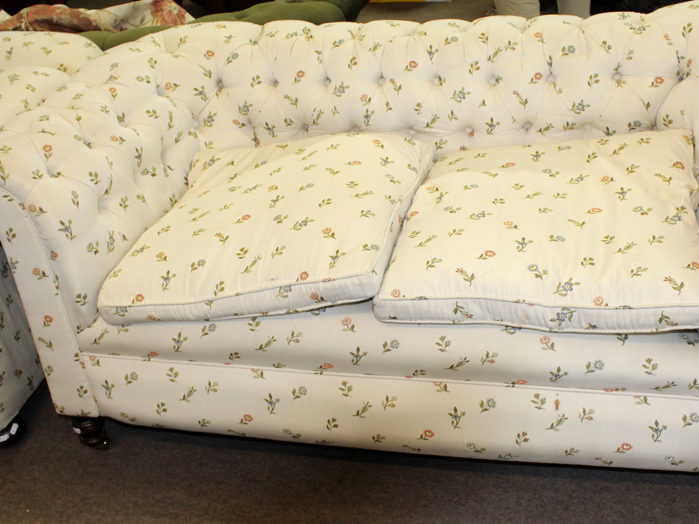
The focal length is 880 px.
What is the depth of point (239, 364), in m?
1.782
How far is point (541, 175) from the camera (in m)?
1.864
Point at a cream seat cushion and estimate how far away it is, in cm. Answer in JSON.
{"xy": [557, 241], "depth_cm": 165.5}
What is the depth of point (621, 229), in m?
1.662
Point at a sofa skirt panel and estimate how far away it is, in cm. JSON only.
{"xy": [427, 416], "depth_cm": 171.0}
